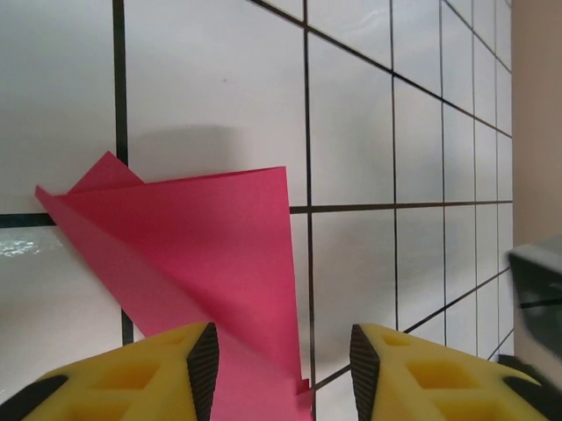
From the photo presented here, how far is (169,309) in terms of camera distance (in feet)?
0.429

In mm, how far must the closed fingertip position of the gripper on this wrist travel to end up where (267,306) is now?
71

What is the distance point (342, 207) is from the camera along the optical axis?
0.699ft

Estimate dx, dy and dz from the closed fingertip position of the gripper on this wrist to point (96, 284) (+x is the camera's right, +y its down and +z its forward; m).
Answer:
(-0.062, -0.010, 0.020)

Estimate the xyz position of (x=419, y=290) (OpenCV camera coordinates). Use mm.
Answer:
(118, 66, 291)

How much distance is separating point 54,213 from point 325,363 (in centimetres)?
16.1

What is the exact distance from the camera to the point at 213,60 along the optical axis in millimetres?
147

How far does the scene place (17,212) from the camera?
9.9 centimetres

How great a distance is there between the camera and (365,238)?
9.10 inches

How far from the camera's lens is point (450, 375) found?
71 mm

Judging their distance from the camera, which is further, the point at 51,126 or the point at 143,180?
the point at 143,180

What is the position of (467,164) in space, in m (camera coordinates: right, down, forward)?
(0.210, -0.054, 0.384)

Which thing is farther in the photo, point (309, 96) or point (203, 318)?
point (309, 96)

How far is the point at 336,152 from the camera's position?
209 mm

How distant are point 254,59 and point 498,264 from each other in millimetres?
466

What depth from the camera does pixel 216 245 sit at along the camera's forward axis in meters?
0.143

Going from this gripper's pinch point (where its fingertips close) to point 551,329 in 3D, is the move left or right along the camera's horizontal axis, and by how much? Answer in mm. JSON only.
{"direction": "right", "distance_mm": 102}

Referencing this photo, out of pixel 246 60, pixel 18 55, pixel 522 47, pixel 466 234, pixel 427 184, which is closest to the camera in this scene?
pixel 18 55

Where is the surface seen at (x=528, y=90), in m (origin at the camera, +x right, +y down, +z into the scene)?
(0.407, -0.200, 0.562)

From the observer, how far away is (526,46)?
0.566m

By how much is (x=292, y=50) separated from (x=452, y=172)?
9.56 inches

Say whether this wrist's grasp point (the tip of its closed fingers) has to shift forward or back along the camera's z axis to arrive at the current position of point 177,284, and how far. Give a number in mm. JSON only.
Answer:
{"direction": "forward", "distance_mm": 39}

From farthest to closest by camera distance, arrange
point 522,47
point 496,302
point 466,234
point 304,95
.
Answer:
1. point 522,47
2. point 496,302
3. point 466,234
4. point 304,95

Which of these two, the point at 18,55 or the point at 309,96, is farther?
the point at 309,96

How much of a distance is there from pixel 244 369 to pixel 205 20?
6.01 inches

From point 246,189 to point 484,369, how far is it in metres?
0.107

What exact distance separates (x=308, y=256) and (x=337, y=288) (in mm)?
35
